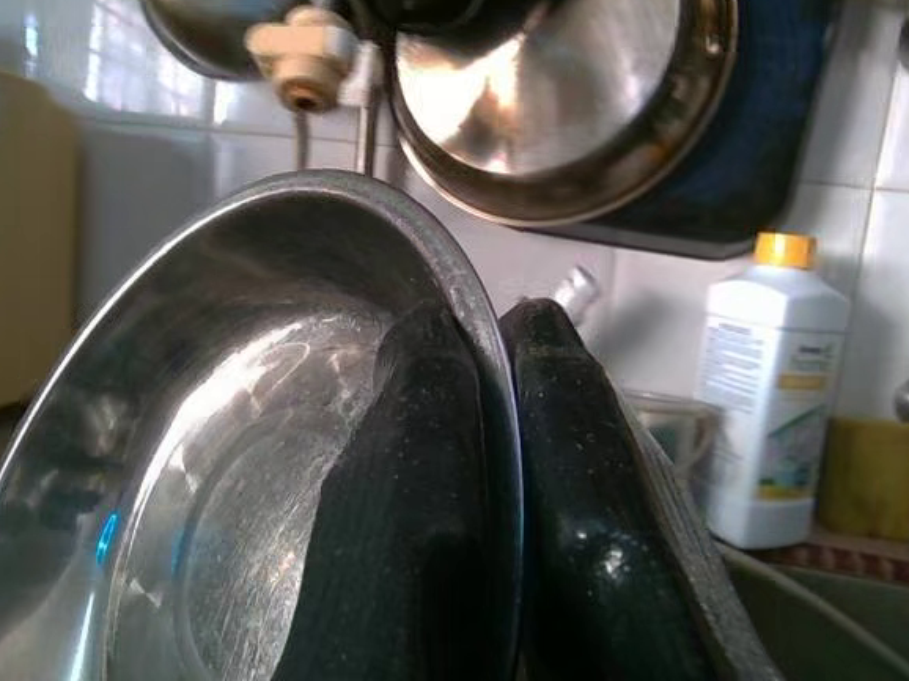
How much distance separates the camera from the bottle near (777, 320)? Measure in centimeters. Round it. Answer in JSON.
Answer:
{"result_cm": 44}
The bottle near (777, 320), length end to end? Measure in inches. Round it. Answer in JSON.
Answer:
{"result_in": 9}
